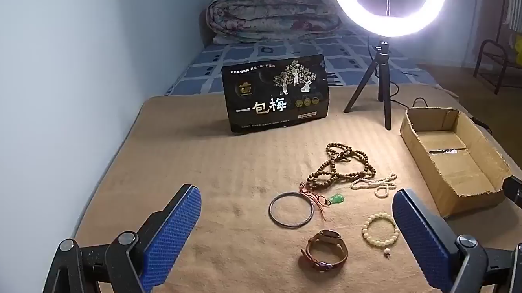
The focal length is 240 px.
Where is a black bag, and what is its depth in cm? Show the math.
Pixel: (276, 93)
Opposite edges: (225, 100), (328, 84)
Apparent span = √((328 − 225)² + (100 − 84)²) = 104 px
True span ≈ 23.9 cm
Depth = focal length × true span ÷ apparent span = 240 × 23.9 ÷ 104 = 55.2 cm
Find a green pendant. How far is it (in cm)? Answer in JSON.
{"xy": [337, 199], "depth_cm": 38.8}
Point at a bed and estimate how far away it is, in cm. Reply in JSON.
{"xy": [223, 270], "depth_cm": 28.3}
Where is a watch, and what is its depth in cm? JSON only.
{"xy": [327, 252], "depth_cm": 30.9}
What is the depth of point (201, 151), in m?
0.490
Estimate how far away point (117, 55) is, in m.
0.482
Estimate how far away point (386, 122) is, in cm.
56.3
